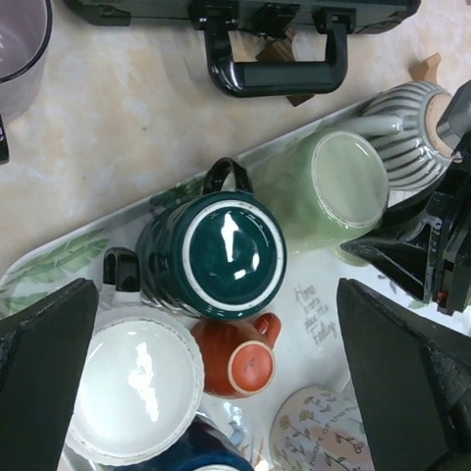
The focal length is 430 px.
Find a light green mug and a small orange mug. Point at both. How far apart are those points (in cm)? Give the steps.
Light green mug: pixel (322, 186), depth ≈ 29.2 cm
Small orange mug: pixel (235, 342), depth ≈ 29.8 cm
Gap across the image ≈ 12.4 cm
Depth gap = 29.8 - 29.2 = 0.6 cm
Total distance = sqrt(gap across the image^2 + depth gap^2) = sqrt(12.4^2 + 0.6^2) = 12.4 cm
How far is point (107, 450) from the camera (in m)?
0.216
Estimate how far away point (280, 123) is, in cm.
39.8
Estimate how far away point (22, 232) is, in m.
0.298
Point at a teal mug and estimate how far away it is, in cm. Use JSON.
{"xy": [212, 245], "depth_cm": 26.0}
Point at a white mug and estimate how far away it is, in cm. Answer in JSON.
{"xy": [319, 437], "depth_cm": 32.0}
